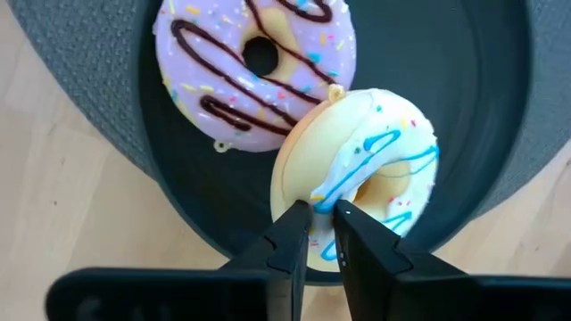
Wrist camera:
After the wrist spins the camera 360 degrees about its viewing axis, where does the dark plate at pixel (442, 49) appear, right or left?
Right.

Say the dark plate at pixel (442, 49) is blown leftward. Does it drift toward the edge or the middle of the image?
The middle.

